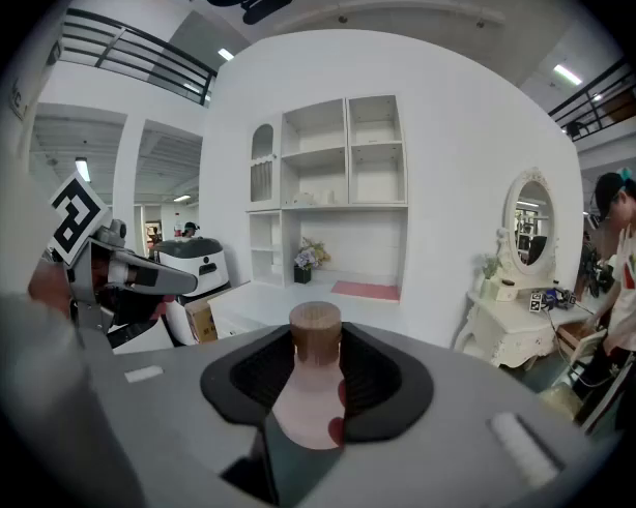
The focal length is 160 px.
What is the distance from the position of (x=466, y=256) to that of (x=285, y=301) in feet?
3.631

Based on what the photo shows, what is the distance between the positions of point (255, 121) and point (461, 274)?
1667 millimetres

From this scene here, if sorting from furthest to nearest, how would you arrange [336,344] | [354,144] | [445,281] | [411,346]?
[445,281], [354,144], [336,344], [411,346]

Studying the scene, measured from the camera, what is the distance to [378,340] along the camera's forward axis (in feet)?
0.255

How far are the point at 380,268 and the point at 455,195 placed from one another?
0.651 meters

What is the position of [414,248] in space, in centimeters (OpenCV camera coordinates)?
(58.2, -2.9, 84.7)

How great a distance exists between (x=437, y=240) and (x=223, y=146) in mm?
2077

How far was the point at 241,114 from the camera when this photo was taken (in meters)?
1.150

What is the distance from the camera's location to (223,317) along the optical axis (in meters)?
0.713

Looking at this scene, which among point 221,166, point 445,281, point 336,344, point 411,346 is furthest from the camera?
point 221,166

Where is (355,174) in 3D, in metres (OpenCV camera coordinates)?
(0.212, -0.451, 0.808)

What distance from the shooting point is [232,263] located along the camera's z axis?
1.472 meters

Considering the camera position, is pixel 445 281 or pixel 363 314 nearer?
pixel 363 314

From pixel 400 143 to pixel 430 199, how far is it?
38.3 cm

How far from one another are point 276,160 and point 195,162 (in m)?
2.453

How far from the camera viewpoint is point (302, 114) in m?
0.759

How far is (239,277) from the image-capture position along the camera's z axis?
146.5 centimetres

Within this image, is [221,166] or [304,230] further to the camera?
[221,166]

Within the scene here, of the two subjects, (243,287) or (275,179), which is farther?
(243,287)

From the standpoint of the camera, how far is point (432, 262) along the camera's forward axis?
2.699 ft

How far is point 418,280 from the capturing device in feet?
2.850

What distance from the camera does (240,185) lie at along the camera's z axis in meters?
1.272

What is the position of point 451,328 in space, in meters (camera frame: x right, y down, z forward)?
(0.917, 0.525, 0.825)
